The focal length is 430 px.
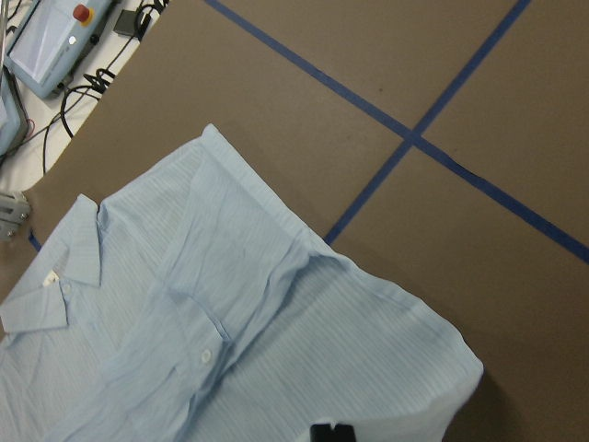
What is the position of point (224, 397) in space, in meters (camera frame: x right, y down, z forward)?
(-0.068, 0.170, 0.407)

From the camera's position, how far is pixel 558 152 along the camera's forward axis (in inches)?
13.17

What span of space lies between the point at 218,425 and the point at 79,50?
71.4 cm

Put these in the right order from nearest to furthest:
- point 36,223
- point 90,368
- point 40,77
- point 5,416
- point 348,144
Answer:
1. point 348,144
2. point 90,368
3. point 5,416
4. point 36,223
5. point 40,77

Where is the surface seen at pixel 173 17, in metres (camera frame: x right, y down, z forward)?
(-0.164, -0.272, 0.571)

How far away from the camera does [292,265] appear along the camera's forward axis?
0.396m

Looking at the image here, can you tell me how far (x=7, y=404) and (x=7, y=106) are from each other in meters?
0.581

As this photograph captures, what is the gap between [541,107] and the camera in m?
0.348

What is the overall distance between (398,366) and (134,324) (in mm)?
293

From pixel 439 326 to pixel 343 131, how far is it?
0.664 ft

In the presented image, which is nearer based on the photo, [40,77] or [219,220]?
[219,220]

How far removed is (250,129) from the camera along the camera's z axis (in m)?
0.472

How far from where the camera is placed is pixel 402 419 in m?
0.204

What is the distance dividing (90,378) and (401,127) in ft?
1.432

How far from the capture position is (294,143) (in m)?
0.442

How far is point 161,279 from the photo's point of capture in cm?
47.3

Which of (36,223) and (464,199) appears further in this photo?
(36,223)

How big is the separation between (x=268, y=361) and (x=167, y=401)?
11.9cm

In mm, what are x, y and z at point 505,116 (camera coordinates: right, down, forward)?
(177, -87, 358)

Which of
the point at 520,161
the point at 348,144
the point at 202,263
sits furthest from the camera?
the point at 202,263

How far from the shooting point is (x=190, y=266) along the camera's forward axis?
0.459 m

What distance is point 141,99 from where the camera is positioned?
0.561m

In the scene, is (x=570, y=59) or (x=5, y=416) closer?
(x=570, y=59)
